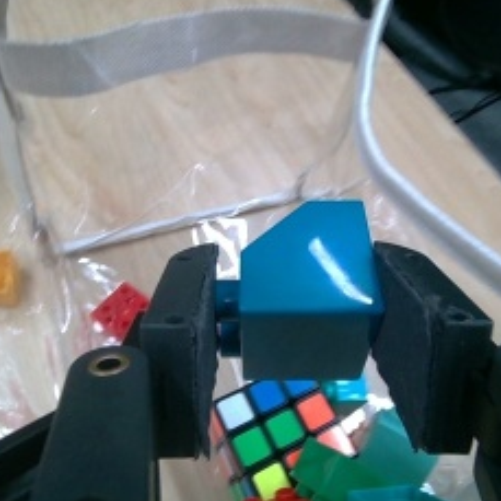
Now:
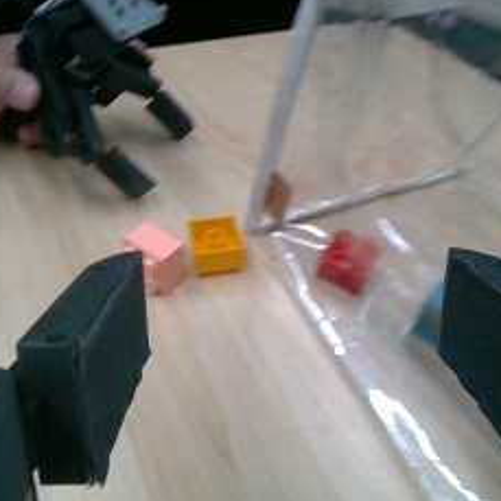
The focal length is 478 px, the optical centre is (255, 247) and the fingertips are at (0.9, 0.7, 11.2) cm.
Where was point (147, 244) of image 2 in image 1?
out of view
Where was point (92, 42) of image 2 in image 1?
out of view
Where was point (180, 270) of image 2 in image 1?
out of view
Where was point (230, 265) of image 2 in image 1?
[0, 303]
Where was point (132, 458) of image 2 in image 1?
out of view
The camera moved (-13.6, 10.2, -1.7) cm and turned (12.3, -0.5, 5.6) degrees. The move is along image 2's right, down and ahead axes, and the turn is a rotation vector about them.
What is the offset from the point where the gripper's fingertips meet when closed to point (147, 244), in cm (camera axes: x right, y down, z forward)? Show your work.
In image 1: out of view, so can't triangulate
Estimated depth: about 27.8 cm
Right of the camera = (x - centre x) * depth / focal length = (147 - 255) * 27.8 / 478 = -6.3 cm
Down from the camera = (y - centre y) * depth / focal length = (244 - 247) * 27.8 / 478 = -0.2 cm
Offset = (right, down, depth) - fingertips = (-6.3, -0.2, 27.8) - (0.9, 0.7, 11.2) = (-7.2, -0.9, 16.6) cm
Between the fingers? no
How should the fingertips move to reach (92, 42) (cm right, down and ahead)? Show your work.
In image 1: out of view, so can't triangulate
Estimated depth: about 30.9 cm
Right of the camera = (x - centre x) * depth / focal length = (92 - 255) * 30.9 / 478 = -10.5 cm
Down from the camera = (y - centre y) * depth / focal length = (42 - 247) * 30.9 / 478 = -13.3 cm
Offset = (right, down, depth) - fingertips = (-10.5, -13.3, 30.9) - (0.9, 0.7, 11.2) = (-11.4, -14.0, 19.7) cm
Between the fingers? no
